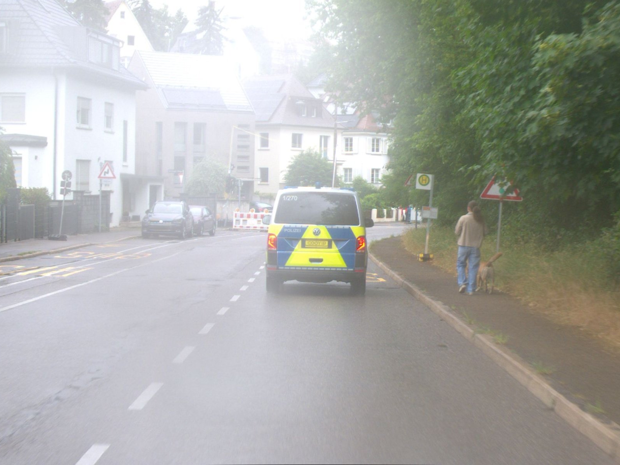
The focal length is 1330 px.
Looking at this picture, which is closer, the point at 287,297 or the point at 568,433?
the point at 568,433

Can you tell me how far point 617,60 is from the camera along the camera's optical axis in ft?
42.4

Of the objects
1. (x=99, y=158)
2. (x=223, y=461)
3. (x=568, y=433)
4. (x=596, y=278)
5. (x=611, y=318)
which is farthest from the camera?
(x=99, y=158)

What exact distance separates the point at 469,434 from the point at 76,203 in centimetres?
4209

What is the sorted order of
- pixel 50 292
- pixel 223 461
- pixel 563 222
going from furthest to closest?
pixel 563 222 → pixel 50 292 → pixel 223 461

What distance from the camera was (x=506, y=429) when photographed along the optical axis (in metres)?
9.56

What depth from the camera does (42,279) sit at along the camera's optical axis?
2693 cm

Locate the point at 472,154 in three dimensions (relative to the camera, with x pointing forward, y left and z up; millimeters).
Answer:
(35763, -4389, 2084)

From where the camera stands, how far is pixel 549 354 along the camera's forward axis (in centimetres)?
1336

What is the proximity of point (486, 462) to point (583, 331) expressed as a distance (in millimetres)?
8067

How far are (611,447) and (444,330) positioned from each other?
29.8ft

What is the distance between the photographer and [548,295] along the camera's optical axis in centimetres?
1950

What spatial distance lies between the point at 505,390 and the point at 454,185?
29772 millimetres

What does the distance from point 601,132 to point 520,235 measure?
54.9 feet

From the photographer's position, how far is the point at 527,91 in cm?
1630

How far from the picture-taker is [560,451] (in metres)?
8.72

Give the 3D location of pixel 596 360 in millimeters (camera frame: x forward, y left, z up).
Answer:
(12947, -2797, -1241)

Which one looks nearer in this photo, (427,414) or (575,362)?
(427,414)

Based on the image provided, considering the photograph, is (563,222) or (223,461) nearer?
(223,461)

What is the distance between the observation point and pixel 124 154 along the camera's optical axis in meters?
68.0

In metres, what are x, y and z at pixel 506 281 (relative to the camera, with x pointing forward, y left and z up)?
(23.22, -3.44, -0.86)

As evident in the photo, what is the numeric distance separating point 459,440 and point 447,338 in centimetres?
740

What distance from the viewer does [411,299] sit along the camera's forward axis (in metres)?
23.5
